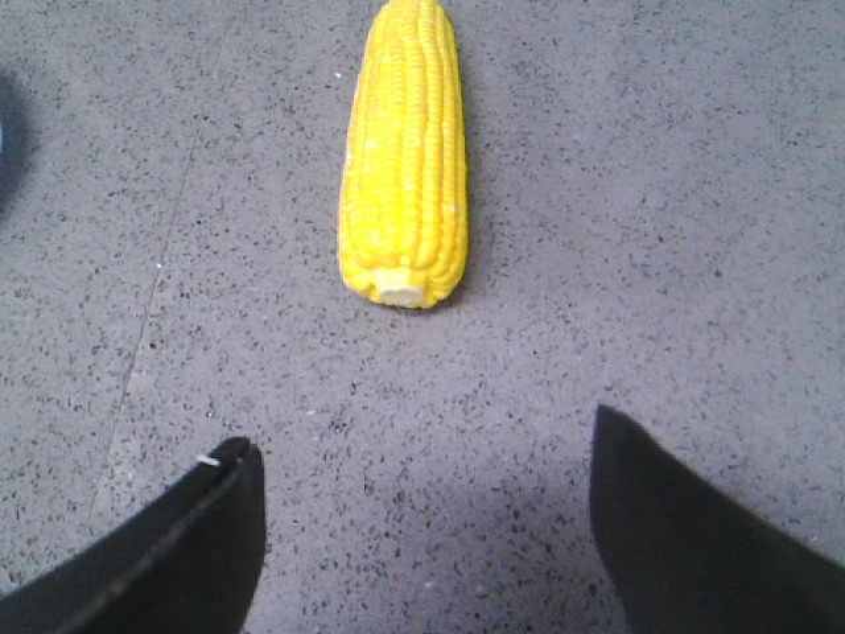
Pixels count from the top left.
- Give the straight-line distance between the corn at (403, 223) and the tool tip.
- That's about 13.7 cm.
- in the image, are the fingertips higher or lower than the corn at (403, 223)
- In the image, the fingertips appear lower than the corn at (403, 223).
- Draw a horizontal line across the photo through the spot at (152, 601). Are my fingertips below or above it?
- The fingertips appear above the spot at (152, 601) in the photo.
